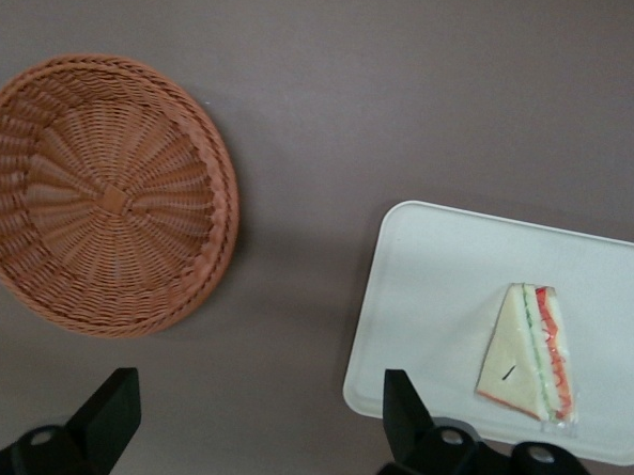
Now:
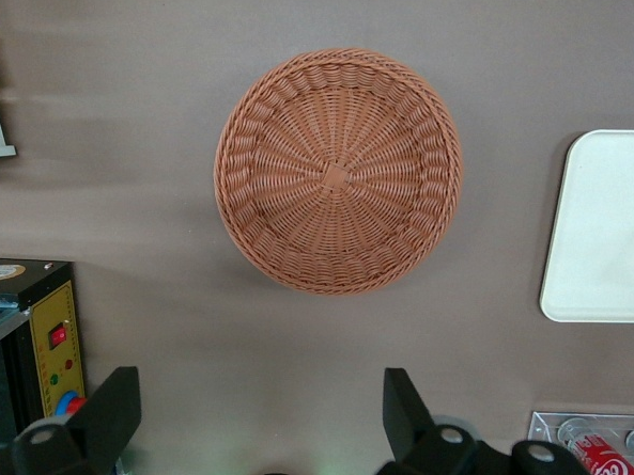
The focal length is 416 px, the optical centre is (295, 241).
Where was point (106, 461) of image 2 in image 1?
on the gripper
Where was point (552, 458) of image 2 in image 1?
on the gripper
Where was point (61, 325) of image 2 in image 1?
out of view
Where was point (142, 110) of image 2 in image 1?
out of view
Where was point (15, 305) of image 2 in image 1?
out of view
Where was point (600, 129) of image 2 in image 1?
[421, 201]
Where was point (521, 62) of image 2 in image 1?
[337, 110]
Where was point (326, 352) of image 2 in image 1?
hidden
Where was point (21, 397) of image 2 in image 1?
out of view
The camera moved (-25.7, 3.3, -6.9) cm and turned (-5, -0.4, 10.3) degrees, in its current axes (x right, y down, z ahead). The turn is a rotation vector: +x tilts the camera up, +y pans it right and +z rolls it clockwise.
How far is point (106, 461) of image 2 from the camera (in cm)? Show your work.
In image 1: it moves with the camera, so can't triangulate
Depth: about 12.2 cm
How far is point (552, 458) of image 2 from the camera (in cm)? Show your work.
In image 1: it moves with the camera, so can't triangulate
Depth: about 9.2 cm
